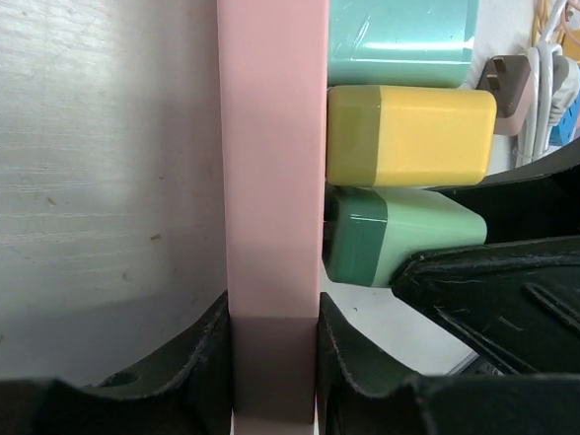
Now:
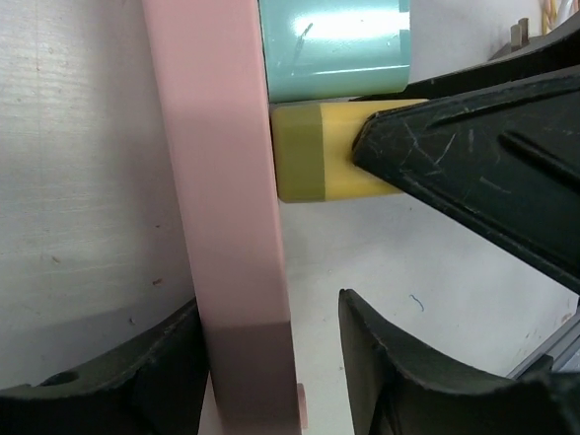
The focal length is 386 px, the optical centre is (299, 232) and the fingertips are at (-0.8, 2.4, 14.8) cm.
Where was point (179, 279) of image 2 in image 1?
[177, 237]
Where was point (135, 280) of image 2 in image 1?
[133, 233]
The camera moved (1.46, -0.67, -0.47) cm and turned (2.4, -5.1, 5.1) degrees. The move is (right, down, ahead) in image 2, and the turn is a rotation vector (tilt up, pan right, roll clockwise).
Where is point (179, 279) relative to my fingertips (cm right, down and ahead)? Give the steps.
In image 1: (177, 237)
Lens distortion: small
Without the rotation = (177, 237) rotated by (-2.4, 5.1, -5.1) degrees = (215, 262)
Parallax in x = 215 - 179 = 36 px
Pixels from centre = 215 - 299 = -84 px
Depth = (focal length × move right - pixels from centre × move ahead) / parallax = (386 × 1.46 - (-84) × (-0.47)) / 36 = (563.56 - 39.48) / 36 = 524.08 / 36 = 14.6 cm
Right of the camera = (x - centre x) × depth / focal length = (179 - 299) × 14.6 / 386 = -4.5 cm
Down from the camera = (y - centre y) × depth / focal length = (279 - 232) × 14.6 / 386 = 1.8 cm
From the fingertips = (right, down, depth) - fingertips = (-4.5, 1.8, 14.6) - (-0.8, 2.4, 14.8) = (-3.7, -0.6, -0.2) cm
Between the fingers? maybe
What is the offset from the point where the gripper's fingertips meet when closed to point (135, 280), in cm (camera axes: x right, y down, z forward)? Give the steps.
In image 1: (133, 233)
Lens distortion: small
Without the rotation = (133, 233) rotated by (-2.4, 5.1, -5.1) degrees = (173, 262)
Parallax in x = 173 - 135 = 38 px
Pixels from centre = 173 - 299 = -126 px
Depth = (focal length × move right - pixels from centre × move ahead) / parallax = (386 × 1.46 - (-126) × (-0.47)) / 38 = (563.56 - 59.22) / 38 = 504.34 / 38 = 13.3 cm
Right of the camera = (x - centre x) × depth / focal length = (135 - 299) × 13.3 / 386 = -5.7 cm
Down from the camera = (y - centre y) × depth / focal length = (280 - 232) × 13.3 / 386 = 1.7 cm
From the fingertips = (right, down, depth) - fingertips = (-5.7, 1.7, 13.3) - (-0.8, 2.4, 14.8) = (-4.9, -0.7, -1.5) cm
Between the fingers? maybe
